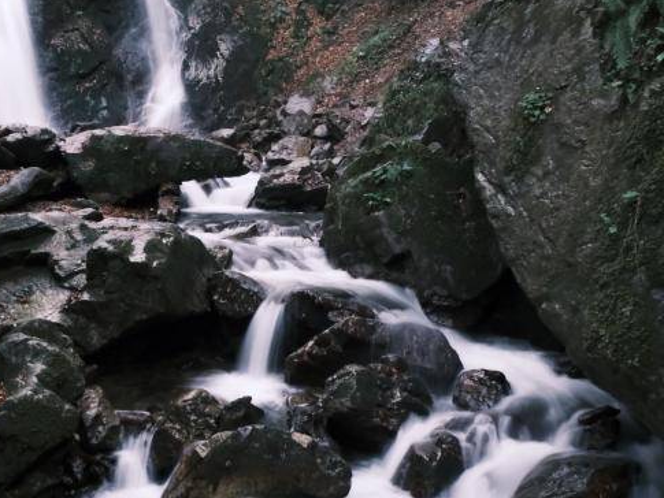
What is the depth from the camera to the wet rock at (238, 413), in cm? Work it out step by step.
Edges: (216, 422), (264, 412)
True size across the line of sight ≈ 39.3 cm
Size in pixels = √((264 − 216)² + (422 − 412)²) = 49 px
Focal length ≈ 780 px
Depth = focal length × true size ÷ size in pixels = 780 × 39.3 ÷ 49 = 625.6 cm
